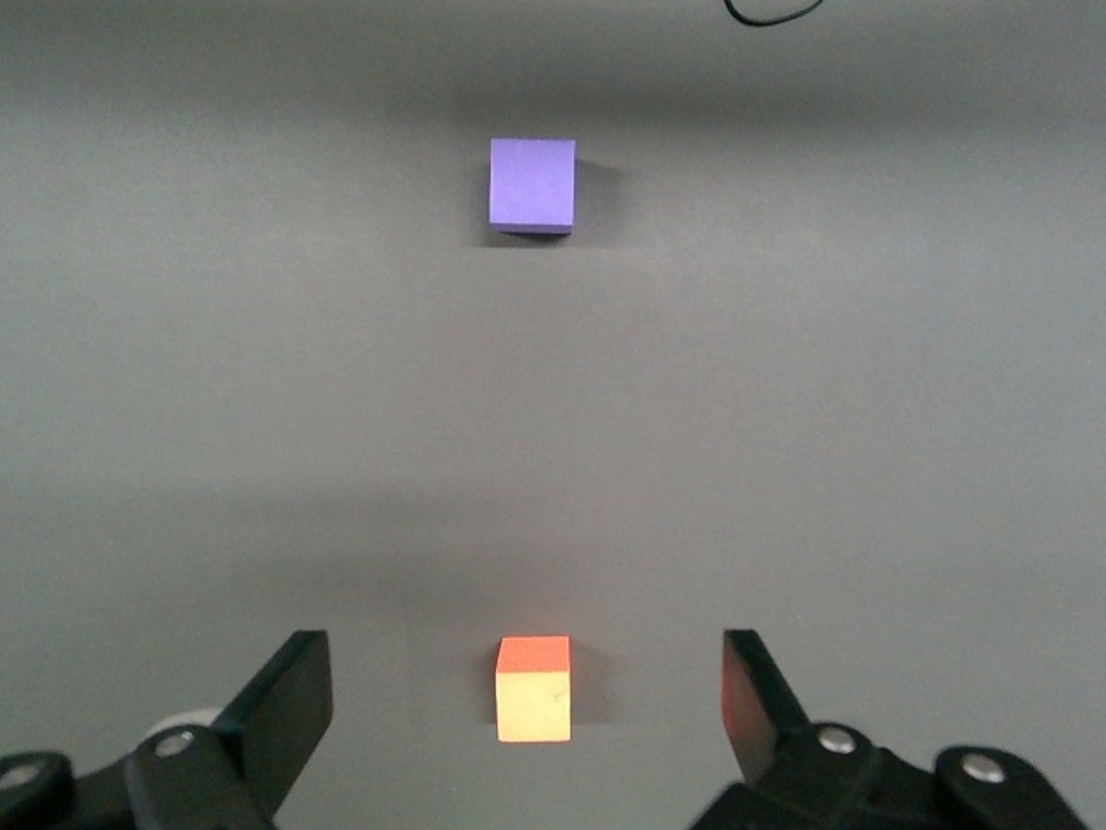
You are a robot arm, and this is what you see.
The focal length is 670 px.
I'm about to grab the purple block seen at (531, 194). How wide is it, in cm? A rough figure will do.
Roughly 6 centimeters
